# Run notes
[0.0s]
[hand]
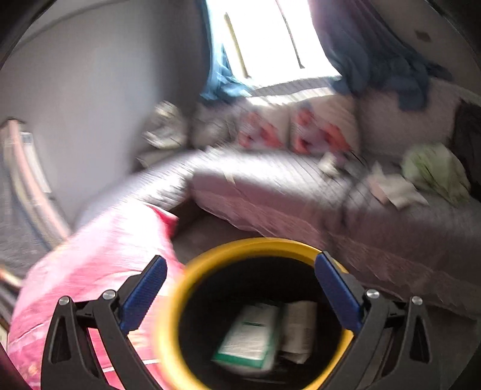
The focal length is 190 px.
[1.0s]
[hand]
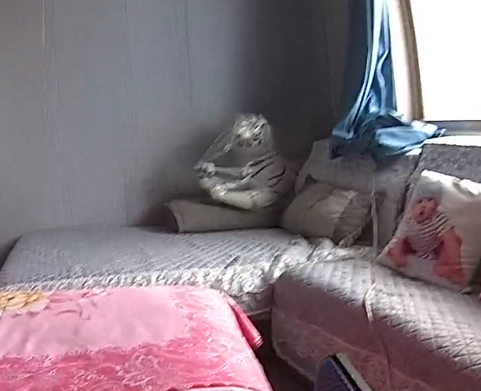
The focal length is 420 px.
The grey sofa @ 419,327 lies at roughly 86.1 cm from the camera.
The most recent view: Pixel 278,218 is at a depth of 219.7 cm.
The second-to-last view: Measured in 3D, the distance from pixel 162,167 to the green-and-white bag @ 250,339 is 157.5 cm.
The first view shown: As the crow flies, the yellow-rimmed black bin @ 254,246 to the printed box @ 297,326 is 15.8 cm.
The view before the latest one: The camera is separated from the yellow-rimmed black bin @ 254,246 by 29.7 cm.
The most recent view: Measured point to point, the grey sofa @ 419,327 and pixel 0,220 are 191.9 cm apart.
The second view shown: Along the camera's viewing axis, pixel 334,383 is 9.7 cm out.
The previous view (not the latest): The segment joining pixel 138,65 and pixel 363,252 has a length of 253.1 cm.
